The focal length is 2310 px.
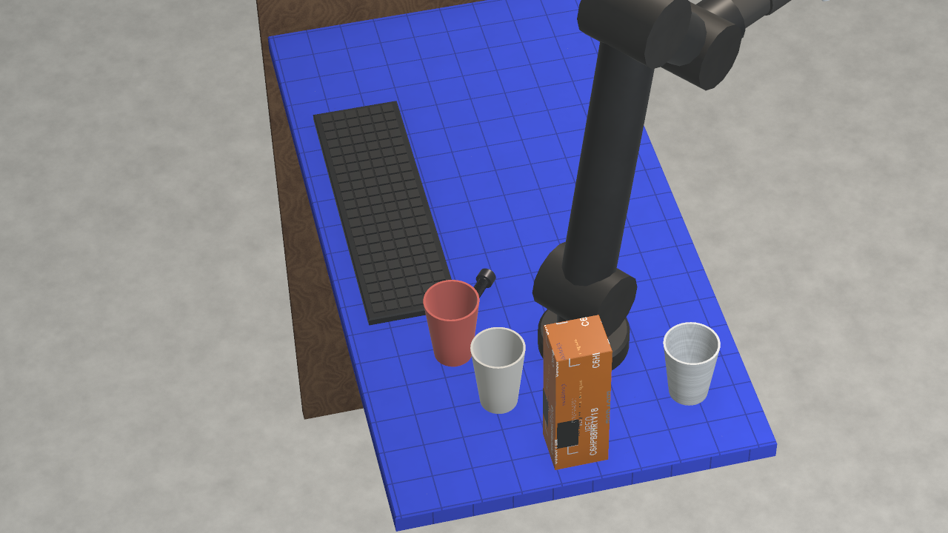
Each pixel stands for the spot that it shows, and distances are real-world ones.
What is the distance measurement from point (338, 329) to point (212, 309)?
17.58 inches

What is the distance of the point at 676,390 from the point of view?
3.11 m

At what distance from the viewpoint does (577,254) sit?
3.05m

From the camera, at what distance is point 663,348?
121.06 inches

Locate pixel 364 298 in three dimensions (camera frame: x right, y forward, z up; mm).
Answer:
(-155, 3255, -45)

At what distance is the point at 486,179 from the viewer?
3434 mm

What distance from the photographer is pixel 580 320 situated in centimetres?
294.2

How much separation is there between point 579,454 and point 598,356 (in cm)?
19.1

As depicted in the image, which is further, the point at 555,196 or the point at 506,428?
the point at 555,196

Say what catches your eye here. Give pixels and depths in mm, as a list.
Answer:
- keyboard (382, 209): 3370 mm

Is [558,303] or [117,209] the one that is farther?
[117,209]

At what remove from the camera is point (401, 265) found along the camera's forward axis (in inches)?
129.82

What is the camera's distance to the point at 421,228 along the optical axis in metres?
3.34

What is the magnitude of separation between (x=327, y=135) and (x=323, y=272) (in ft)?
2.08

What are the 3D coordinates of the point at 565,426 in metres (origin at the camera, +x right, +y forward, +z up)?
(0.118, 2.994, -0.208)

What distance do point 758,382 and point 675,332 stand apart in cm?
132.8

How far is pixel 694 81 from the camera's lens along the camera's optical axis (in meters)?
3.08

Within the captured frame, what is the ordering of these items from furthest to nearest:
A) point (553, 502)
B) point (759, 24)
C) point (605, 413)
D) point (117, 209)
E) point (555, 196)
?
1. point (759, 24)
2. point (117, 209)
3. point (553, 502)
4. point (555, 196)
5. point (605, 413)
